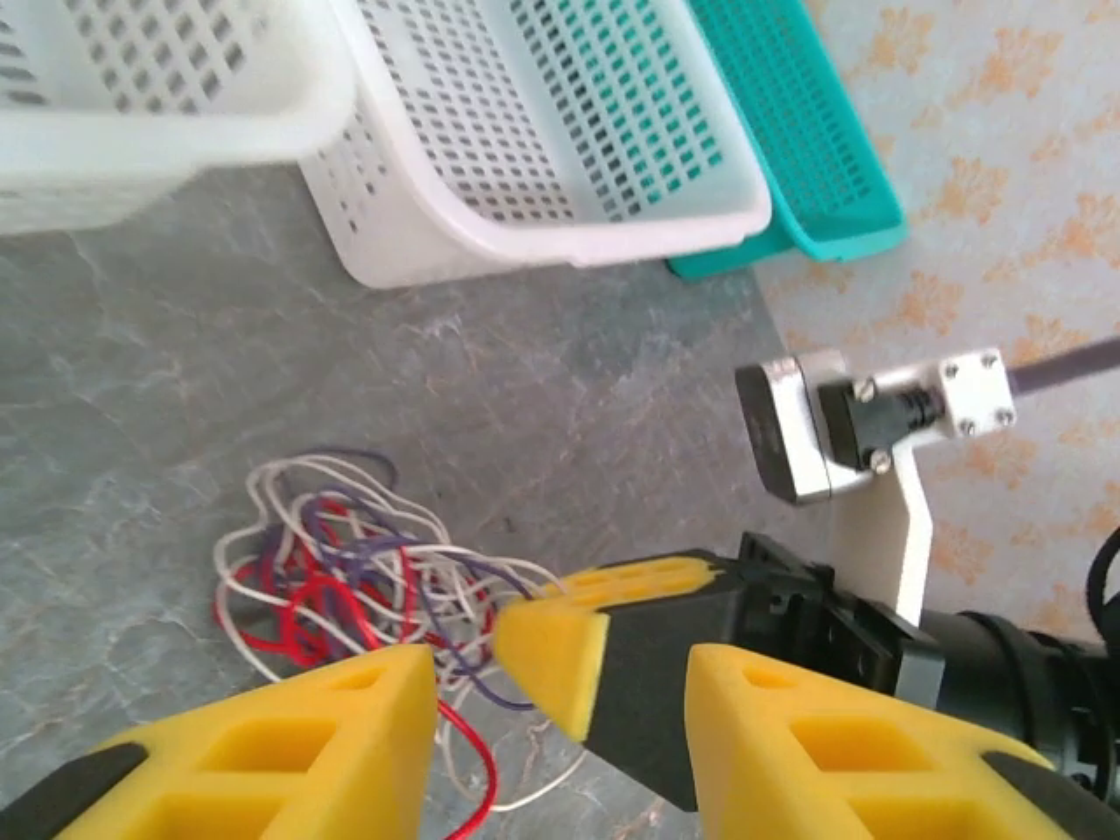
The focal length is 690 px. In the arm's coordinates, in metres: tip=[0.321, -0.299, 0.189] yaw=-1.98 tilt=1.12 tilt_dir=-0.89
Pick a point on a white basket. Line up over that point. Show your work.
White basket: at (527, 132)
Where the gripper would land: (172, 731)
Offset right in the image ≈ 0.121 m
Offset up in the image ≈ 0.346 m
Image right, in the arm's axes = (cos(yaw), sin(yaw)) = (cos(-1.98), sin(-1.98)) = (-0.398, -0.917)
Image up, in the arm's axes = (-sin(yaw), cos(yaw)) = (0.917, -0.398)
Move = offset right × image right + offset up × image up = 0.121 × (-0.398, -0.917) + 0.346 × (0.917, -0.398) = (0.269, -0.249) m
Target = tip + move = (0.321, -0.299) + (0.269, -0.249) = (0.590, -0.548) m
Length of the move = √(0.269² + (-0.249)²) = 0.367 m
Lined up before the move (within 0.02 m)? 0.367 ≥ 0.02, so no
